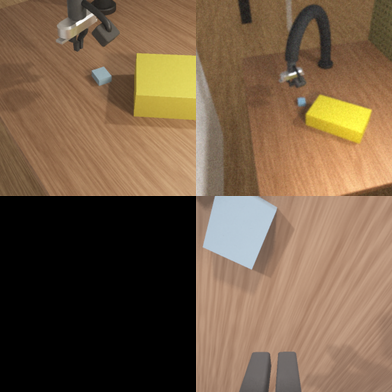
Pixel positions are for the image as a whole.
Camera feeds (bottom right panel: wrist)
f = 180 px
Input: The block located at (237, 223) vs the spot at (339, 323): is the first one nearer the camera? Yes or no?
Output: Yes.
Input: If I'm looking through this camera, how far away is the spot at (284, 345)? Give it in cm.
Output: Approximately 20.5 cm.
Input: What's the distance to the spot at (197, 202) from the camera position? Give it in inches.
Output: Approximately 5.3 in.
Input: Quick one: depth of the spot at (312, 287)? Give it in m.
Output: Approximately 0.170 m.
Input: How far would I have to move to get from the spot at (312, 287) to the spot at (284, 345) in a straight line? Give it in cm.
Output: Approximately 7.8 cm.
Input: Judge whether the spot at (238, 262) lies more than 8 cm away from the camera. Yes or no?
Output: Yes.
